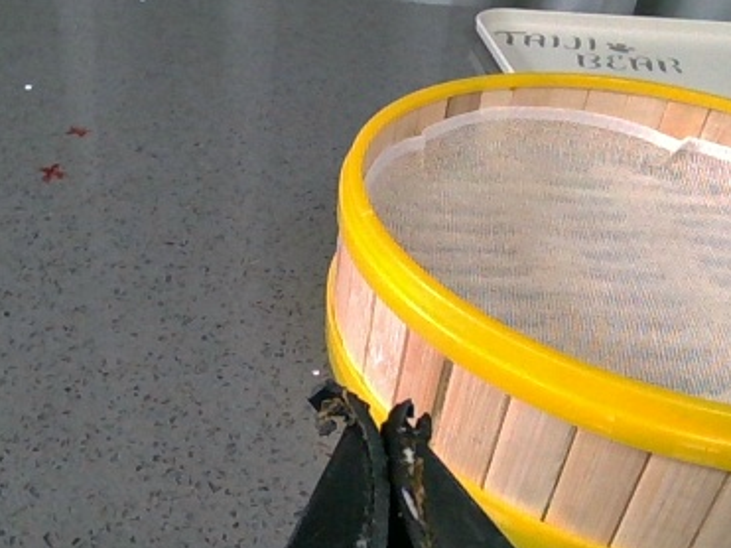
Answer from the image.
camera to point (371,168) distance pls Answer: 290 mm.
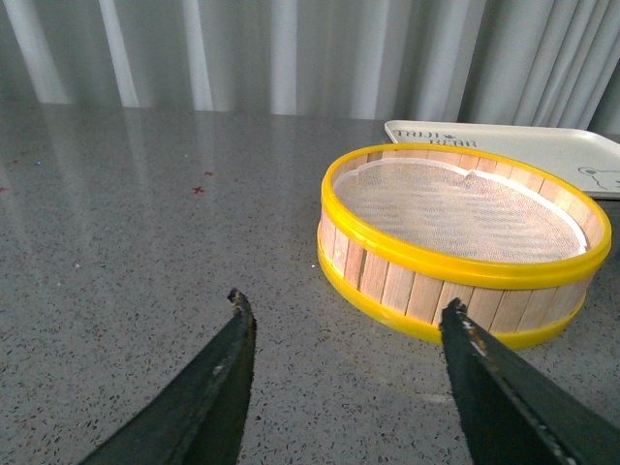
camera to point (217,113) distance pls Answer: 733 mm.
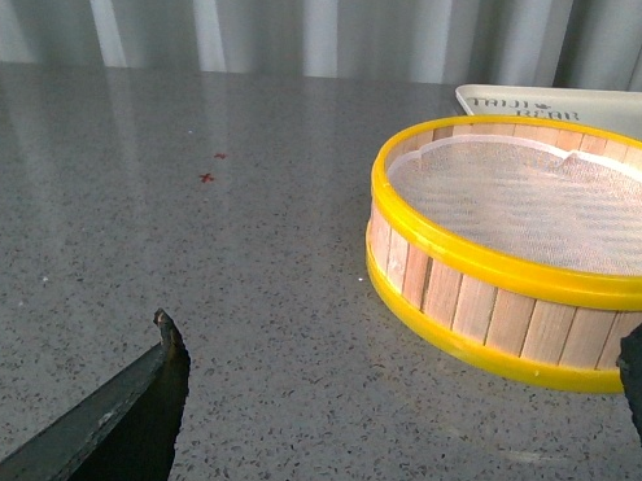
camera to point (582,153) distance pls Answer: 388 mm.
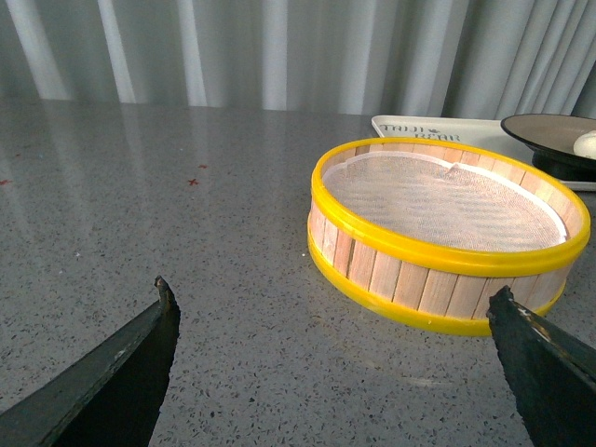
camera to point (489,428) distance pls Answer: 199 mm.
